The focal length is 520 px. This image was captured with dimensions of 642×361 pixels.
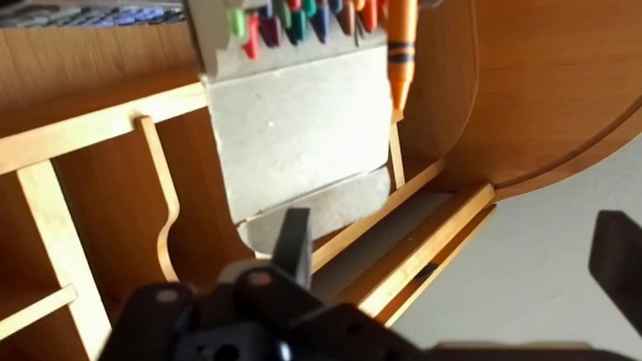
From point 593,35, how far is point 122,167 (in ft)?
1.400

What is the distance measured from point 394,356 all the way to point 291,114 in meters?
0.117

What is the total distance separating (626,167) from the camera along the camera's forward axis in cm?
57.8

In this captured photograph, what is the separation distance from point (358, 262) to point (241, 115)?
0.354m

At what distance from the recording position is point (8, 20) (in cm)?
17.1

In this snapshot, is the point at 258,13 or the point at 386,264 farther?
the point at 386,264

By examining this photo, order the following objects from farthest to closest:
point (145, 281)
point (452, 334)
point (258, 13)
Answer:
1. point (452, 334)
2. point (145, 281)
3. point (258, 13)

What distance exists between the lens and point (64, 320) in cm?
32.1

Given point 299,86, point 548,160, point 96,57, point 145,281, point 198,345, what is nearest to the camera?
point 198,345

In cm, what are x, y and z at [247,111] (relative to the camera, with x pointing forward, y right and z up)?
(17.8, -2.5, 2.3)

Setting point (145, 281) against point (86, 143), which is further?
point (145, 281)

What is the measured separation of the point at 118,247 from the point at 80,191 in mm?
51

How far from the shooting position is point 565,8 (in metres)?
0.479

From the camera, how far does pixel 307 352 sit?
9.3 centimetres

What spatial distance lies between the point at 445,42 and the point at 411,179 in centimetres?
15.8

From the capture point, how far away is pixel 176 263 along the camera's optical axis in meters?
0.481

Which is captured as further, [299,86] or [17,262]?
[17,262]

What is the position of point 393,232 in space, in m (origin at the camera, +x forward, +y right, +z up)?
(0.547, 0.077, -0.055)

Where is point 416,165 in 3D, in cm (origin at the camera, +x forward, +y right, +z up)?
(61.2, 11.3, 1.8)

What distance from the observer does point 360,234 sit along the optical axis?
1.685ft

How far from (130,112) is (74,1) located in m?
0.153

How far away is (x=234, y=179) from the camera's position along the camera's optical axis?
0.189m

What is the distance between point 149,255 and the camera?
0.383 metres
